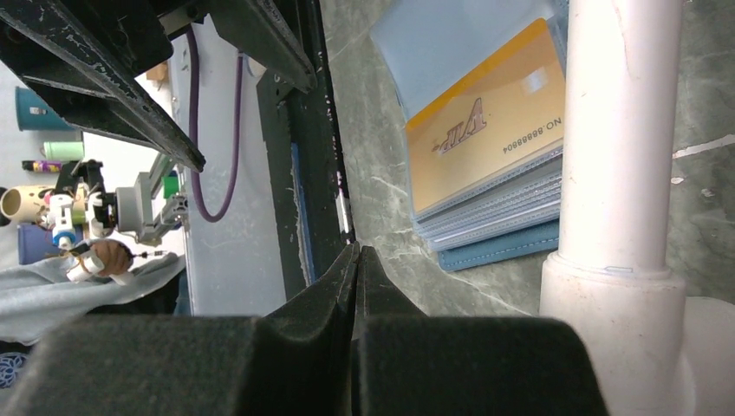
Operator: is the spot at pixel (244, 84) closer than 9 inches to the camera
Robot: no
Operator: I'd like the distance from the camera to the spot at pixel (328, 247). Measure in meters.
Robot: 0.308 meters
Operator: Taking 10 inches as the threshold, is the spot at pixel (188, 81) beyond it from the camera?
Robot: yes
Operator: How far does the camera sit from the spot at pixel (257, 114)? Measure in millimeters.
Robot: 409 millimeters
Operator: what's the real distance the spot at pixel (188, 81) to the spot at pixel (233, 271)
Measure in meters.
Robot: 0.354 meters
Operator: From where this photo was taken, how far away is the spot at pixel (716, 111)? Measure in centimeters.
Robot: 12.0 centimeters
